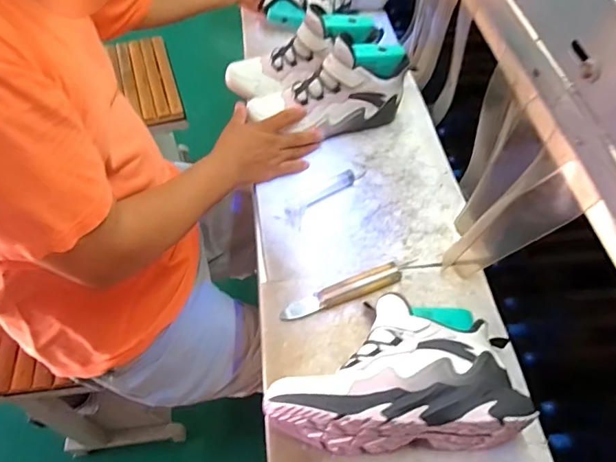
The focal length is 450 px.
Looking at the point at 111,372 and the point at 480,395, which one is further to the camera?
the point at 111,372

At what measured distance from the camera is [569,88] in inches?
17.50

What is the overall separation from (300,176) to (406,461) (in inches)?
16.42

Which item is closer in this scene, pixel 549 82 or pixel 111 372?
pixel 549 82

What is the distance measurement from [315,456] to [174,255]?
404 mm

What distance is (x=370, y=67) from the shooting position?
70.4 cm

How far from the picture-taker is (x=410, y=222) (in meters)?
0.659

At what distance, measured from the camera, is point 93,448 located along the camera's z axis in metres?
1.075

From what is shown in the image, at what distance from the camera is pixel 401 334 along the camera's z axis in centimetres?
49.5

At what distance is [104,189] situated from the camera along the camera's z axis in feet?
1.525

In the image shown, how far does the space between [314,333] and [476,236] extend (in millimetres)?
229

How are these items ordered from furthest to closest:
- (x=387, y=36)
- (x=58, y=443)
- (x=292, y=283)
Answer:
1. (x=58, y=443)
2. (x=387, y=36)
3. (x=292, y=283)

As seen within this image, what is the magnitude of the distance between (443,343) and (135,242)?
0.361 meters

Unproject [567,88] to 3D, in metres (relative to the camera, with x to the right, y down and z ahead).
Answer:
(0.241, -0.133, 0.447)

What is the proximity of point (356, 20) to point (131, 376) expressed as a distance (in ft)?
2.202

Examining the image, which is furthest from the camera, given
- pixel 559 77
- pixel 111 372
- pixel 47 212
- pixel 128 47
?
pixel 128 47

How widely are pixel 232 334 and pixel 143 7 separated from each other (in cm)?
57.8

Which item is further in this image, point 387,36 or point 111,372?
point 387,36

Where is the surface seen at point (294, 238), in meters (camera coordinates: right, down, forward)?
(-0.020, 0.011, 0.638)

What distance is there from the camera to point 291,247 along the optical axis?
628 millimetres

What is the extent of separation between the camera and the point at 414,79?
0.849 m

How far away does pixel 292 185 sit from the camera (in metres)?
0.689

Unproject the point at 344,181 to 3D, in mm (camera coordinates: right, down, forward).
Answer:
(54, -74, 690)
